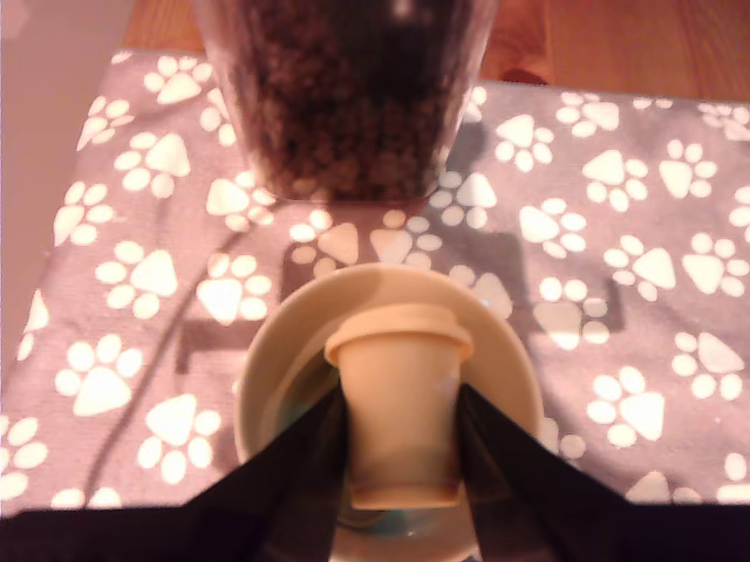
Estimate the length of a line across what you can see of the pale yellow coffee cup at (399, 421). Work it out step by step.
Real span ≈ 4.3 cm
Opposite edges: (399, 305), (399, 508)
Apparent span = 508 − 305 = 203 px
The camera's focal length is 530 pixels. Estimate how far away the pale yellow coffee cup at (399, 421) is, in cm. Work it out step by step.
Depth = focal length × real span ÷ apparent span = 530 × 4.3 ÷ 203 = 11.2 cm
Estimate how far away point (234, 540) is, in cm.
6.1
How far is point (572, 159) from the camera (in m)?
0.266
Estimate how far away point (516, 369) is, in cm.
14.9
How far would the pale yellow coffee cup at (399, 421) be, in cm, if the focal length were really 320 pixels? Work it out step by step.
Depth = focal length × real span ÷ apparent span = 320 × 4.3 ÷ 203 = 6.8 cm
